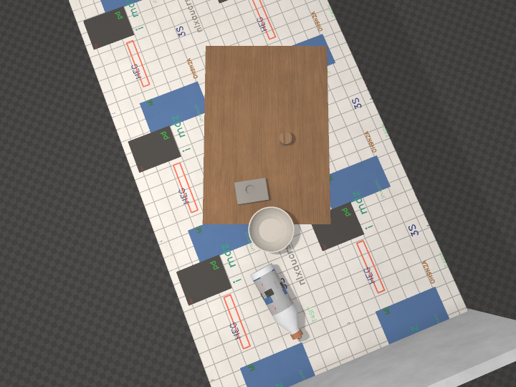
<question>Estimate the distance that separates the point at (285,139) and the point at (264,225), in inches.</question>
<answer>9.2 inches</answer>
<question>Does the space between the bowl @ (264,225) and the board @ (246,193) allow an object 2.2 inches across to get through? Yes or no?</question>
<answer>no</answer>
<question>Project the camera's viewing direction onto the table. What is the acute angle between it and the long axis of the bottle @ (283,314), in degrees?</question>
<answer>30°</answer>
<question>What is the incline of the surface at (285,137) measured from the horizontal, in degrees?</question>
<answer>0°</answer>
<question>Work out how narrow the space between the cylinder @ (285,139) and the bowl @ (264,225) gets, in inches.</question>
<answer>6.8 inches</answer>
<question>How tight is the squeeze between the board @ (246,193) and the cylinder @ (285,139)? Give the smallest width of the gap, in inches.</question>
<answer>4.0 inches</answer>
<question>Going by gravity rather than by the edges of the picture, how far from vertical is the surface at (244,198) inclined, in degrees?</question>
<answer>90°</answer>
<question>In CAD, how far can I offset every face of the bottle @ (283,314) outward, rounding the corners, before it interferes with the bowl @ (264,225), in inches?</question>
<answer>1.0 inches</answer>
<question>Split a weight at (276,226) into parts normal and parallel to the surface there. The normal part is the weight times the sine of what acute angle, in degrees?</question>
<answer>90°</answer>
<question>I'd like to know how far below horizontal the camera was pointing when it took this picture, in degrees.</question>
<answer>82°</answer>
